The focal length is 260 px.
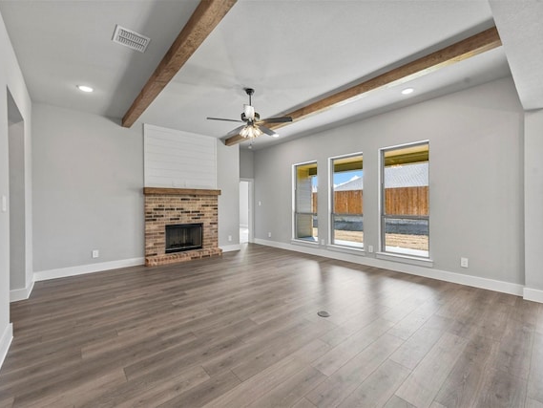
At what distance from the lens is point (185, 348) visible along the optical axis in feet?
7.04

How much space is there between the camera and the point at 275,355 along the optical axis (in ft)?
6.68

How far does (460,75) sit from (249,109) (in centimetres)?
274

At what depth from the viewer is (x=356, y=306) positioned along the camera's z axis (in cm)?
298

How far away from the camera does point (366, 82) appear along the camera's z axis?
336 cm

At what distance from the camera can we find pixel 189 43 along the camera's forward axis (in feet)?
7.56

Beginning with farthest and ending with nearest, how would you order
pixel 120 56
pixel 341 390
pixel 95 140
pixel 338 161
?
pixel 338 161
pixel 95 140
pixel 120 56
pixel 341 390

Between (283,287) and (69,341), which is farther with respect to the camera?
(283,287)

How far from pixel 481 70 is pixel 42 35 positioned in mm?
4843

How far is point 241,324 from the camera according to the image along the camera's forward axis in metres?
2.56

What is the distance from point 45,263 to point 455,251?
6.46 meters

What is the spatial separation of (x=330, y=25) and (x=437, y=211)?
3239mm

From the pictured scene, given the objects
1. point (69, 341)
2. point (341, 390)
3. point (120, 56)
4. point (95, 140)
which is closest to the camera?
point (341, 390)

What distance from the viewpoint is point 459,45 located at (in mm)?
2542

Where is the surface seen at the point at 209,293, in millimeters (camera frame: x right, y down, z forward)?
(-828, 1198, 3409)

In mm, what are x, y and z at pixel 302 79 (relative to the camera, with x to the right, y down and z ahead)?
(397, -1611, 3317)

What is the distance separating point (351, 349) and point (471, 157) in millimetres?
3326

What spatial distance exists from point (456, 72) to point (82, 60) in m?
4.45

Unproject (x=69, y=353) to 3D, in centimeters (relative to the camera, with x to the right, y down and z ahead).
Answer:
(-166, 122, 209)

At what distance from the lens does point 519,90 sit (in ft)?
8.85

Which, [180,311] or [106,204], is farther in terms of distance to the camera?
[106,204]

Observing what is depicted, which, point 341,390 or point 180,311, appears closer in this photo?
point 341,390

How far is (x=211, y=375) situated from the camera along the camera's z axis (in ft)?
5.95
